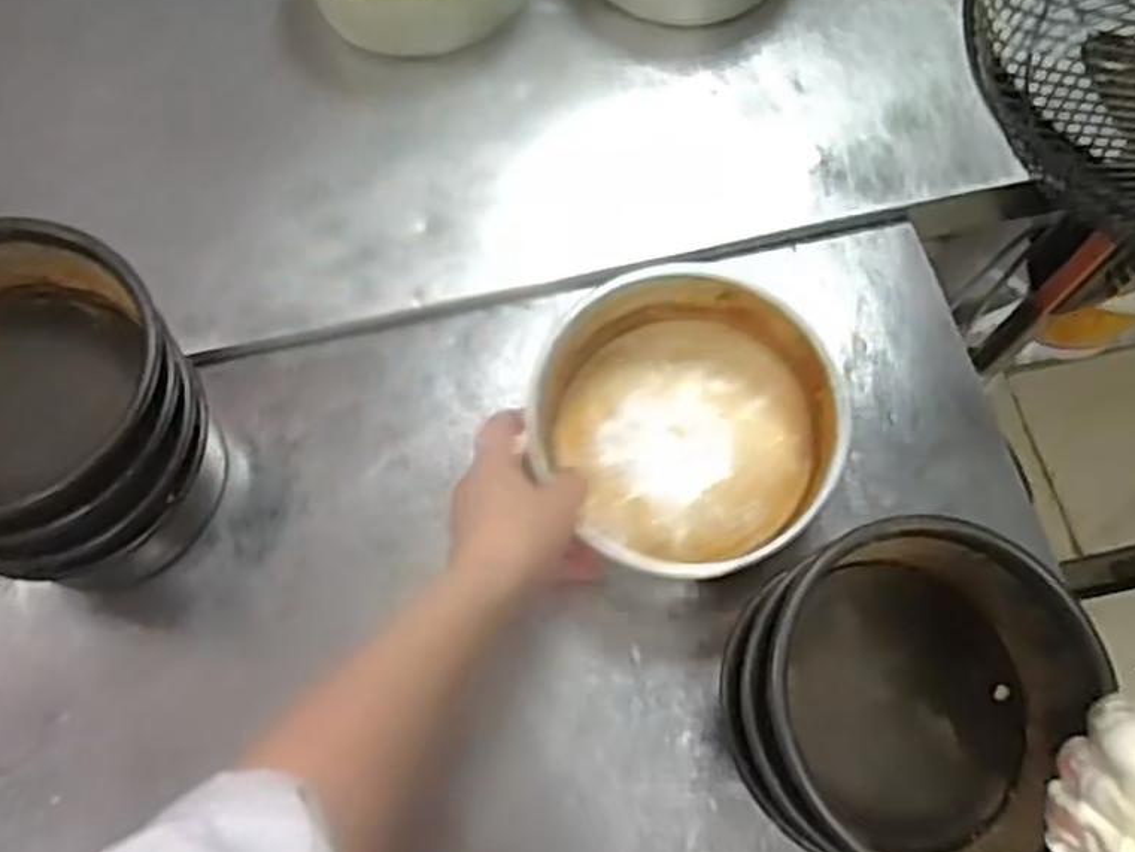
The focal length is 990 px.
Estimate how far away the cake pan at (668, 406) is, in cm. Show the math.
Edges: (526, 428), (849, 430)
Real span ≈ 20.3 cm
Span in pixels = √((849 − 526)² + (430 − 428)²) = 323 px
Depth = focal length × real span / span in pixels = 990 × 20.3 / 323 = 62.2 cm
